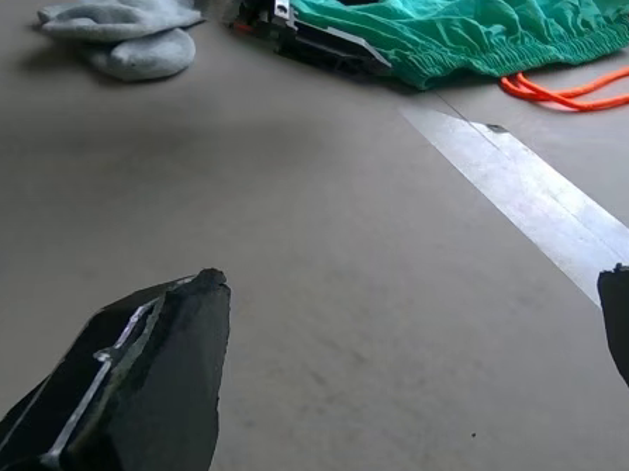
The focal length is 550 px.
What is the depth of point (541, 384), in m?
0.203
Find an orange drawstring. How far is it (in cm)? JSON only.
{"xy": [524, 87], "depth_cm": 40.2}
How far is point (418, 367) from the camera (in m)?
0.206
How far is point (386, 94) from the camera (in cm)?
37.6
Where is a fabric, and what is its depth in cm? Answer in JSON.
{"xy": [123, 30], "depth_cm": 40.6}
